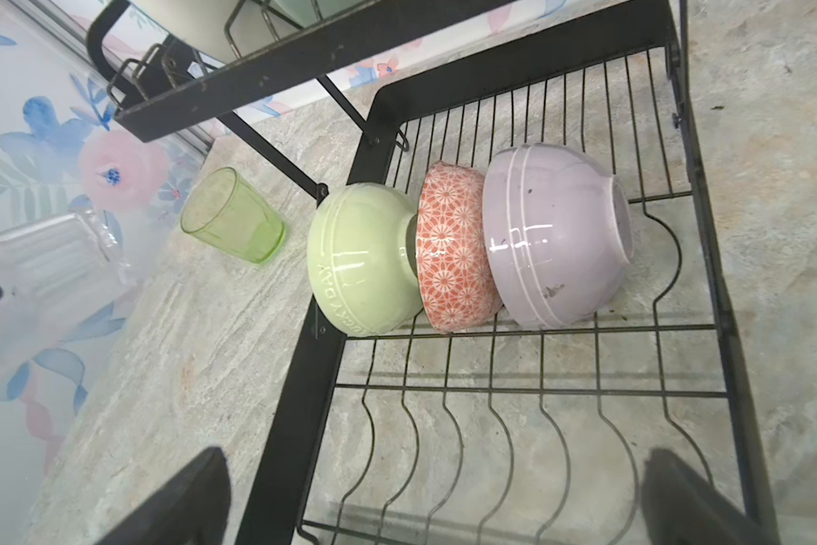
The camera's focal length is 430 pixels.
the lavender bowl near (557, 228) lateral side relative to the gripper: right
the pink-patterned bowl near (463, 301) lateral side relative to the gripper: right
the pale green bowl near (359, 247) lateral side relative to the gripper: left
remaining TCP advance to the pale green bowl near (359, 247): 0.196 m
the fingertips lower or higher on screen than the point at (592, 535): higher
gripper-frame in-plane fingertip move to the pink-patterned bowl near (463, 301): right: 0.019 m and down: 0.073 m
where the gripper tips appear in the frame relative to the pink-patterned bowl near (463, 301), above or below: below
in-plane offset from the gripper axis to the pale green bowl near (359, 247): left: 0.048 m and down: 0.058 m
